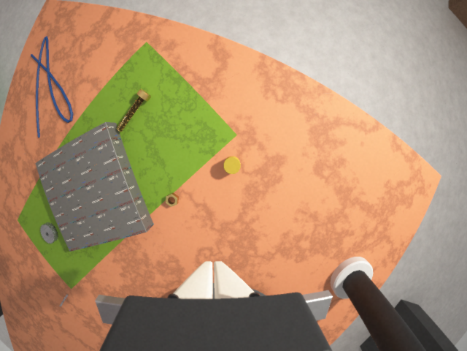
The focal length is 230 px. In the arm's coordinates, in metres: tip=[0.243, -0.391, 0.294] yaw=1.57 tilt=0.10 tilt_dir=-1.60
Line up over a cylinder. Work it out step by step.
Cylinder: at (232, 164)
Spot straight below the gripper: (226, 186)
Error right in the image ≈ 0.010 m
Error up in the image ≈ 0.038 m
Image right, in the arm's axes = (cos(yaw), sin(yaw)) = (cos(1.57), sin(1.57)) = (0.001, 1.000)
Image up, in the arm's axes = (-sin(yaw), cos(yaw)) = (-1.000, 0.001)
Move = error right · image right + error up · image up = 0.010 · (0.001, 1.000) + 0.038 · (-1.000, 0.001) = (-0.038, 0.010) m
New position = tip + move = (0.243, -0.391) + (-0.038, 0.010) = (0.205, -0.381) m
Distance to move = √((-0.038)² + 0.010²) = 0.039 m
Already lined up (within 0.02 m)? 0.039 ≥ 0.02, so no
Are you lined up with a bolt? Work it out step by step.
Bolt: at (133, 109)
Spot straight below the gripper: (226, 186)
Error right in the image ≈ -0.144 m
Error up in the image ≈ 0.129 m
Image right, in the arm's axes = (cos(yaw), sin(yaw)) = (cos(1.57), sin(1.57)) = (0.001, 1.000)
Image up, in the arm's axes = (-sin(yaw), cos(yaw)) = (-1.000, 0.001)
Move = error right · image right + error up · image up = -0.144 · (0.001, 1.000) + 0.129 · (-1.000, 0.001) = (-0.129, -0.144) m
New position = tip + move = (0.243, -0.391) + (-0.129, -0.144) = (0.114, -0.535) m
Distance to move = √((-0.129)² + (-0.144)²) = 0.193 m
Lined up (within 0.02 m)? 0.193 ≥ 0.02, so no
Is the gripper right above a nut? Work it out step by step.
Nut: at (169, 202)
Spot straight below the gripper: (226, 186)
Error right in the image ≈ -0.094 m
Error up in the image ≈ -0.025 m
Image right, in the arm's axes = (cos(yaw), sin(yaw)) = (cos(1.57), sin(1.57)) = (0.001, 1.000)
Image up, in the arm's axes = (-sin(yaw), cos(yaw)) = (-1.000, 0.001)
Move = error right · image right + error up · image up = -0.094 · (0.001, 1.000) + (-0.025) · (-1.000, 0.001) = (0.025, -0.094) m
New position = tip + move = (0.243, -0.391) + (0.025, -0.094) = (0.268, -0.485) m
Distance to move = √(0.025² + (-0.094)²) = 0.097 m
Lined up (within 0.02 m)? 0.097 ≥ 0.02, so no
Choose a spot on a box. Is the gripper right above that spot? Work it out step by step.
Box: at (93, 189)
Spot straight below the gripper: (226, 186)
Error right in the image ≈ -0.219 m
Error up in the image ≈ 0.002 m
Image right, in the arm's axes = (cos(yaw), sin(yaw)) = (cos(1.57), sin(1.57)) = (0.001, 1.000)
Image up, in the arm's axes = (-sin(yaw), cos(yaw)) = (-1.000, 0.001)
Move = error right · image right + error up · image up = -0.219 · (0.001, 1.000) + 0.002 · (-1.000, 0.001) = (-0.002, -0.219) m
New position = tip + move = (0.243, -0.391) + (-0.002, -0.219) = (0.241, -0.610) m
Distance to move = √((-0.002)² + (-0.219)²) = 0.219 m
Lined up (within 0.02 m)? 0.219 ≥ 0.02, so no
